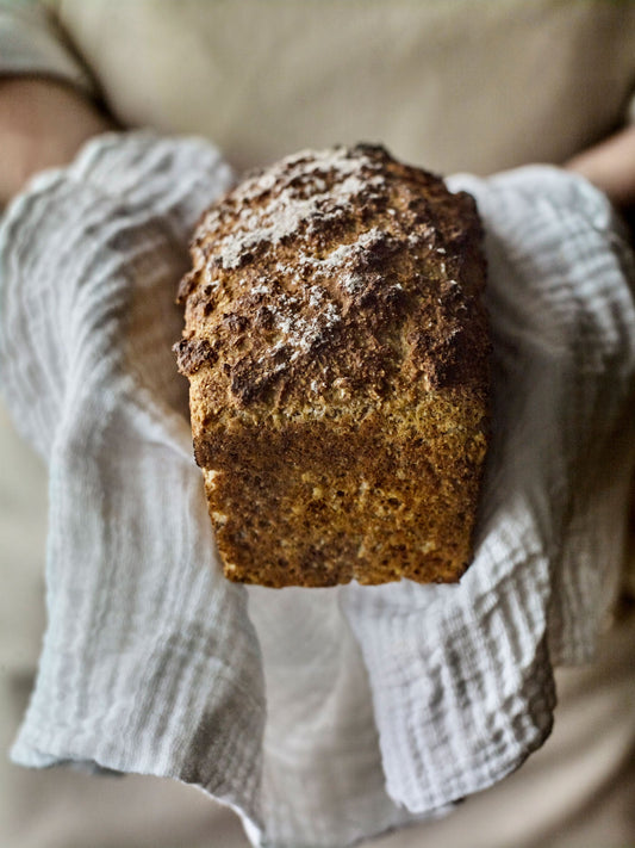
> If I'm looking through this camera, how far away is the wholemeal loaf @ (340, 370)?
42.6 centimetres.
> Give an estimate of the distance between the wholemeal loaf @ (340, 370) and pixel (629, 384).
16.8 centimetres.
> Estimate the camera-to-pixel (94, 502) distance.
49.5 centimetres.
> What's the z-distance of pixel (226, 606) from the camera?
47.8 centimetres.
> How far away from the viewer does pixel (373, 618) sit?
49.8 centimetres.
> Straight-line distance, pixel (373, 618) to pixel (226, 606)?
6.3 centimetres.
